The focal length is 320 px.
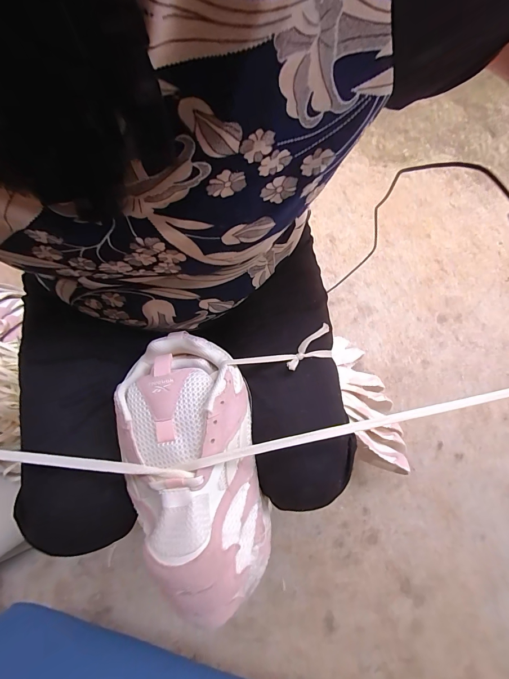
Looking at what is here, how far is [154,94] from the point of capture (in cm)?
15.4

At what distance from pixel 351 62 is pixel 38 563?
3.127 feet

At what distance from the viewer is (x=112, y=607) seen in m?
0.667

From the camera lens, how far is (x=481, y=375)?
0.835m

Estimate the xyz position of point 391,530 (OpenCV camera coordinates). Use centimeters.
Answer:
(30.2, 42.2, 70.3)

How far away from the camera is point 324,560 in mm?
670

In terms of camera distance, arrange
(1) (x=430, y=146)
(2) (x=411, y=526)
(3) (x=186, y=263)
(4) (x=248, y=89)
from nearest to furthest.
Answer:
(4) (x=248, y=89)
(3) (x=186, y=263)
(2) (x=411, y=526)
(1) (x=430, y=146)

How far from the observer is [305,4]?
0.463ft

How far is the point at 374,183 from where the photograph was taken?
3.412 ft

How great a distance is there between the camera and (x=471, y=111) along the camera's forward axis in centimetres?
116.7

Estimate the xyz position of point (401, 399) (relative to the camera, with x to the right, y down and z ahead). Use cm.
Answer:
(36.7, 15.0, 79.6)

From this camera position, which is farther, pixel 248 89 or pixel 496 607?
pixel 496 607

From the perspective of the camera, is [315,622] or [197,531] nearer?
[197,531]

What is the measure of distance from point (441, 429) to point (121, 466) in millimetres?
780

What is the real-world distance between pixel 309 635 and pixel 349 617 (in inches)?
3.52

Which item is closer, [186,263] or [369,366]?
[186,263]

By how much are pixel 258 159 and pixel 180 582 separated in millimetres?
314

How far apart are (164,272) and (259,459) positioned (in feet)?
0.682

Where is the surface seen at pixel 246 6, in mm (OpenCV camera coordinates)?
(-4, -144, 137)

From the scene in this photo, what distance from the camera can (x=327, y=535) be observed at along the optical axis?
69.5 centimetres

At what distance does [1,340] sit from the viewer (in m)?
0.654

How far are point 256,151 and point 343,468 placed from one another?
0.969 ft

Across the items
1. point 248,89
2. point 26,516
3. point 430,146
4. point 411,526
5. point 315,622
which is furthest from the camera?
point 430,146
